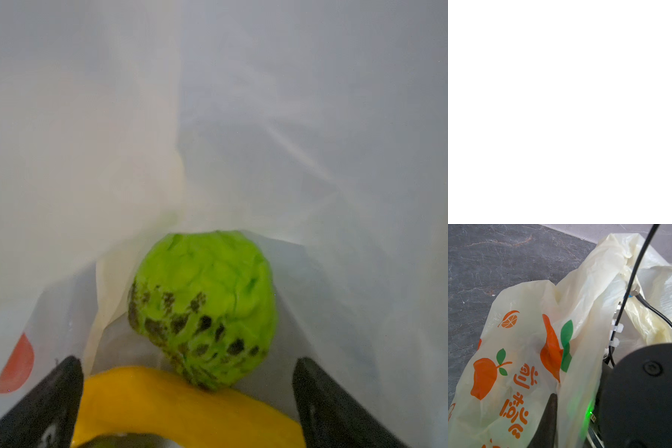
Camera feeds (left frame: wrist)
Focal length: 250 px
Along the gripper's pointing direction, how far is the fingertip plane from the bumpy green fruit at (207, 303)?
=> around 0.9 in
